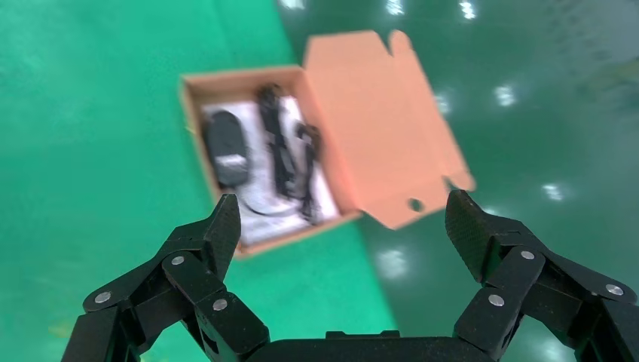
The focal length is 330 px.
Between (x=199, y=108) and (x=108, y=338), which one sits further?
(x=199, y=108)

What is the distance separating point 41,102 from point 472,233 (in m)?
0.485

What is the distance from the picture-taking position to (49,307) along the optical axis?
336mm

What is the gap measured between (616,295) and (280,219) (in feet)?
1.299

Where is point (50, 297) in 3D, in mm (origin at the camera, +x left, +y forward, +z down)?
(282, 338, 117)

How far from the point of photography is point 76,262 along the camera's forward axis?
1.168 feet

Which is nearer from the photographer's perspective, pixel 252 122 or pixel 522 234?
pixel 522 234

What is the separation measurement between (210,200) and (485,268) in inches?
15.00

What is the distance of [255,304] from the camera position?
1.362 ft

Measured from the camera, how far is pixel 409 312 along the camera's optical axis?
501 mm

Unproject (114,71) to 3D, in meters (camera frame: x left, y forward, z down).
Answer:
(0.277, 0.434, -0.151)

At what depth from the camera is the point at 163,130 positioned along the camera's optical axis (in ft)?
1.451

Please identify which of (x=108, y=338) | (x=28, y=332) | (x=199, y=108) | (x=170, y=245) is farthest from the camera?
(x=199, y=108)

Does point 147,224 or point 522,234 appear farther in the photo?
point 147,224

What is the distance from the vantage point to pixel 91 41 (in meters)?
0.433

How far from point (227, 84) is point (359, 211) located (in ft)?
0.870

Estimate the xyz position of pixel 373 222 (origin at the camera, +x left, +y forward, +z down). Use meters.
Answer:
(-0.082, 0.525, 0.060)

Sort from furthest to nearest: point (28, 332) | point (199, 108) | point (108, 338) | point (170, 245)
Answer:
point (199, 108) > point (28, 332) > point (170, 245) > point (108, 338)

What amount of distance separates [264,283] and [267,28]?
425 millimetres

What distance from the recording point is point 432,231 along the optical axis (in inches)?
22.56

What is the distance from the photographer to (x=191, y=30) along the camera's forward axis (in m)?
0.504

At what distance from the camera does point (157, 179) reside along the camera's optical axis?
419 mm

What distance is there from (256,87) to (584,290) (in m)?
0.462
